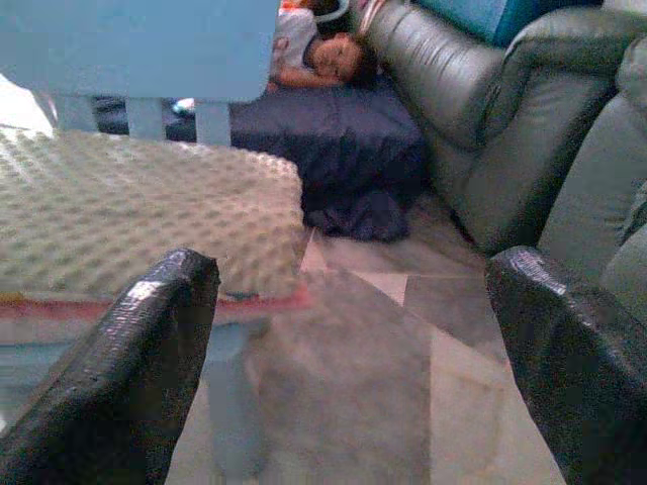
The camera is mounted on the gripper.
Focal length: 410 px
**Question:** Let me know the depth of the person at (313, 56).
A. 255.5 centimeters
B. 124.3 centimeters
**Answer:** B.

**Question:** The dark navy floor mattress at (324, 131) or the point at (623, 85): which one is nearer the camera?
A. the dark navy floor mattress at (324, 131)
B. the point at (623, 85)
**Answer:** B.

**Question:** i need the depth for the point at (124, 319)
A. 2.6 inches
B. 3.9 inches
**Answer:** A.

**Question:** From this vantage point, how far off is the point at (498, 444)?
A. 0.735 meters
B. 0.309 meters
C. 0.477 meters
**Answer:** A.

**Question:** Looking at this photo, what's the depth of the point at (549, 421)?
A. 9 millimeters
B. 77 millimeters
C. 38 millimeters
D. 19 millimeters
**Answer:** B.

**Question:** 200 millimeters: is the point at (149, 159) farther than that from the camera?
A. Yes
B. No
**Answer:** A.

